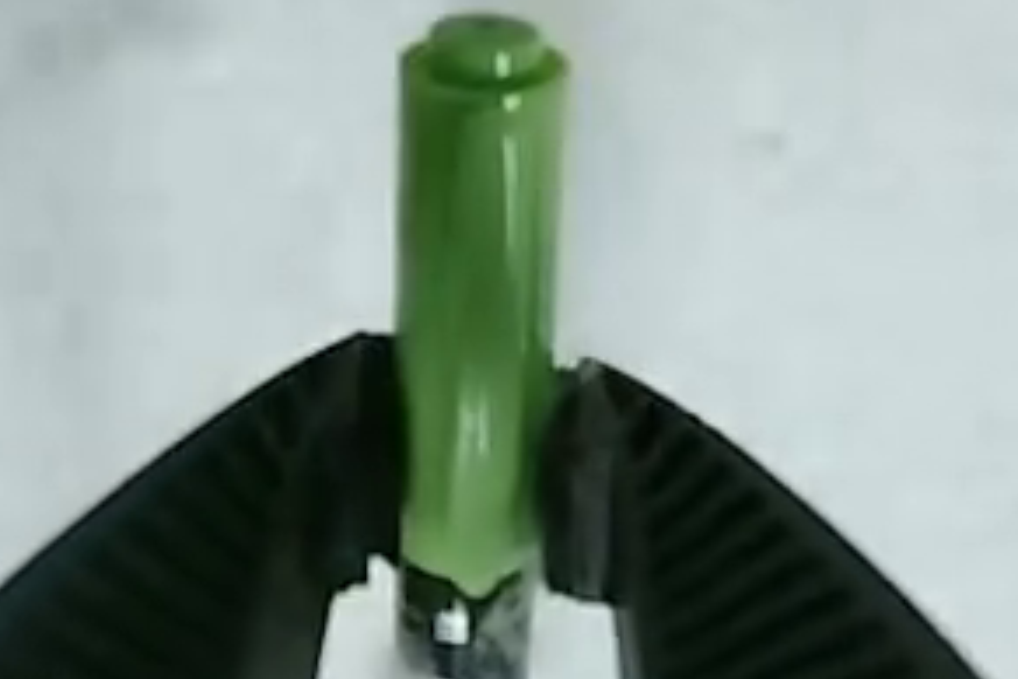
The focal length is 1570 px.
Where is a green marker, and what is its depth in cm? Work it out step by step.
Location: (481, 82)
Opposite edges: (405, 521), (538, 526)
Size in the image = √((538 - 405)² + (526 - 521)²) = 133 px
Physical size ≈ 1.1 cm
Depth = focal length · physical size / size in the image = 1570 · 1.1 / 133 = 13.0 cm
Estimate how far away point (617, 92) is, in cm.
18.9
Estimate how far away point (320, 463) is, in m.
0.12
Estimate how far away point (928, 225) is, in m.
0.20
